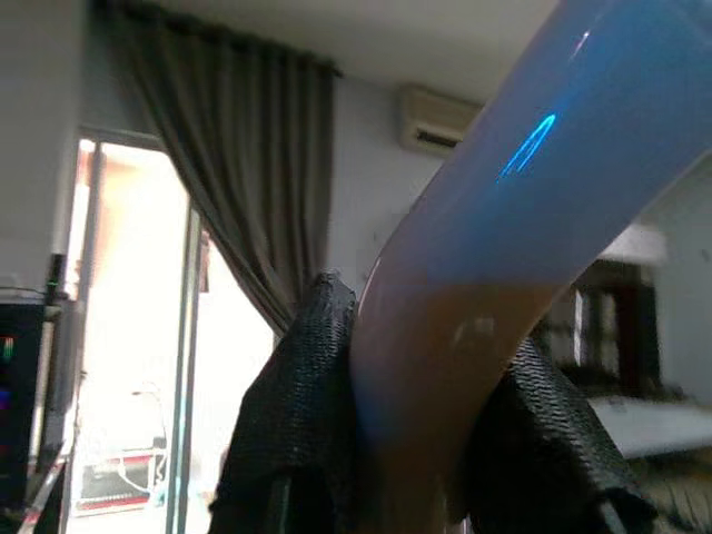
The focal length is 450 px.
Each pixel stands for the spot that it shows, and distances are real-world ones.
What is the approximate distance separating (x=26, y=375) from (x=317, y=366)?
1096mm

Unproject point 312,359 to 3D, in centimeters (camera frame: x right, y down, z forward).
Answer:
(-0.6, 1.3, 6.1)

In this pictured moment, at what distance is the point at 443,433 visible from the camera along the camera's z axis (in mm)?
63

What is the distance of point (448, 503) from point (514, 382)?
23 mm

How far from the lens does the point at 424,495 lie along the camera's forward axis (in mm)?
66

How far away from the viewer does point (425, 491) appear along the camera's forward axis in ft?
0.216

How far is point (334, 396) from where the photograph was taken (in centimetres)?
5.6

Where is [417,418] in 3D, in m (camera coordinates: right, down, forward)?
(0.008, 0.022, 0.063)

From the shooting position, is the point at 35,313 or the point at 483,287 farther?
the point at 35,313

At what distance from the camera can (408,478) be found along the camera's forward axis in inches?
2.56

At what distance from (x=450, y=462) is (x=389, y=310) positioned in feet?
0.078

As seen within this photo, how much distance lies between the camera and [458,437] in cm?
6.3

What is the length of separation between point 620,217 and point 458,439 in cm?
3.7

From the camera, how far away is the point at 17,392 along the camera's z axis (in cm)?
89.8

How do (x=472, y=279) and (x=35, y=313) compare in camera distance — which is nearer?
(x=472, y=279)

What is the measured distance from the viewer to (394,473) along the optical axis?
0.065 metres

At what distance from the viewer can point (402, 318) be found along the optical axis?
6.1 cm

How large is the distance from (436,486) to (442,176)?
4.5cm

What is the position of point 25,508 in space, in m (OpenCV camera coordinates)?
(-0.640, 0.477, 0.872)
